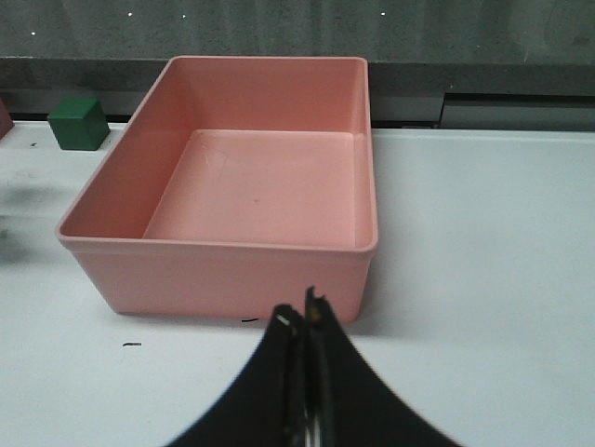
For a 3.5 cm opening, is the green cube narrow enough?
no

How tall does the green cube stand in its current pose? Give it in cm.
roughly 5.0 cm

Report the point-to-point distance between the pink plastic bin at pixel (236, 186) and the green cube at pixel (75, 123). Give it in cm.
roughly 22.6 cm

